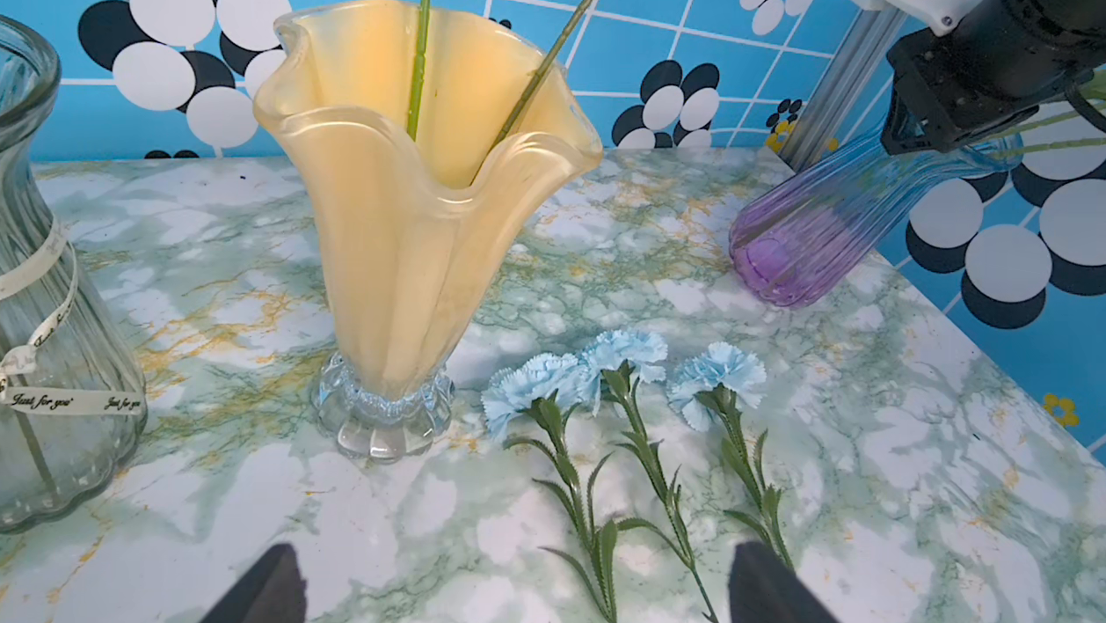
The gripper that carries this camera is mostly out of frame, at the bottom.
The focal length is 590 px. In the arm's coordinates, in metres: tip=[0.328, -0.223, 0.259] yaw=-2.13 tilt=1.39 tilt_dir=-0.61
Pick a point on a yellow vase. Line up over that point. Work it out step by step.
Yellow vase: at (418, 220)
Spot straight below the gripper: below the picture
Error right in the picture ~ -0.023 m
Error up in the picture ~ 0.139 m
Picture right, in the arm's axes = (cos(yaw), sin(yaw)) = (cos(-2.13), sin(-2.13)) = (-0.531, -0.848)
Picture up, in the arm's axes = (-sin(yaw), cos(yaw)) = (0.848, -0.531)
Move = error right * picture right + error up * picture up = -0.023 * (-0.531, -0.848) + 0.139 * (0.848, -0.531) = (0.130, -0.054) m
Goal = tip + move = (0.328, -0.223) + (0.130, -0.054) = (0.458, -0.277) m
Length of the move = sqrt(0.130**2 + (-0.054)**2) = 0.141 m
Lined up to begin with (within 0.02 m)? 0.141 >= 0.02, so no
